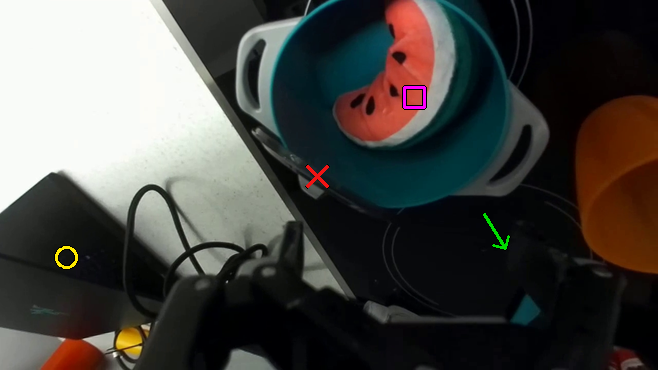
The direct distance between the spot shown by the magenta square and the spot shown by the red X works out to 6.5 centimeters.
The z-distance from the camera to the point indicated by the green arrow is 31.4 centimeters.
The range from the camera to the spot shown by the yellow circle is 48.6 centimeters.
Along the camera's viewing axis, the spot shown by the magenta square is 19.6 centimeters out.
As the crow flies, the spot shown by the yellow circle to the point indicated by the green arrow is 51.7 centimeters.
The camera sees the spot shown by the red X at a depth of 20.1 centimeters.
